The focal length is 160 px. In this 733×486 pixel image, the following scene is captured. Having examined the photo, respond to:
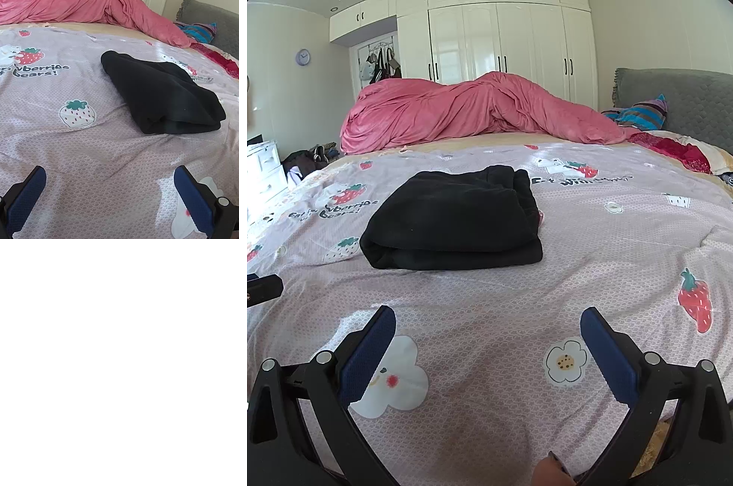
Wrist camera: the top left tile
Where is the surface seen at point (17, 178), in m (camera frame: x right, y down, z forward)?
(-0.103, 0.059, 0.128)

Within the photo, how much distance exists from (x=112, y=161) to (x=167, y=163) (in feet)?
0.245

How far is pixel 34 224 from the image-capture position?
0.102 metres

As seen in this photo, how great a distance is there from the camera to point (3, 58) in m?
0.313

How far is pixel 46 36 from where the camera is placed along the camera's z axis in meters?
0.495

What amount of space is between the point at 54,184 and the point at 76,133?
82 mm

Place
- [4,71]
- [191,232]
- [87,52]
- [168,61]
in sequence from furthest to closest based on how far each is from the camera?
[168,61]
[87,52]
[4,71]
[191,232]

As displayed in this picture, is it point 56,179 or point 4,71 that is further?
point 4,71

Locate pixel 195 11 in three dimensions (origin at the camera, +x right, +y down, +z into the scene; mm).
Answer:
(1004, -1392, 1523)

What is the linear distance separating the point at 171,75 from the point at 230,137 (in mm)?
187

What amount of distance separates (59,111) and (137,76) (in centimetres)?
14.6

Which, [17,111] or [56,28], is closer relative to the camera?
[17,111]

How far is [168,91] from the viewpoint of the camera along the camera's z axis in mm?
233

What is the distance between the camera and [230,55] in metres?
1.019

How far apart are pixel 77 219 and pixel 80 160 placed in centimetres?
6.6

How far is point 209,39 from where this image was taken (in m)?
1.312

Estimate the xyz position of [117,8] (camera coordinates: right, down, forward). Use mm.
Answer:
(-2, -883, 1034)

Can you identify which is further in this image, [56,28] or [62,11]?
[62,11]

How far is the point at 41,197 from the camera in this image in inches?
4.88

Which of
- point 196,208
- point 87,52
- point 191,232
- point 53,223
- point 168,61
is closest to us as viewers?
point 196,208

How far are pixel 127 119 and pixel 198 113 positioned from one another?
122mm

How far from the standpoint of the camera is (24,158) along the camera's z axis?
0.487 ft

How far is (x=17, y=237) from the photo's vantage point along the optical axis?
3.41 inches
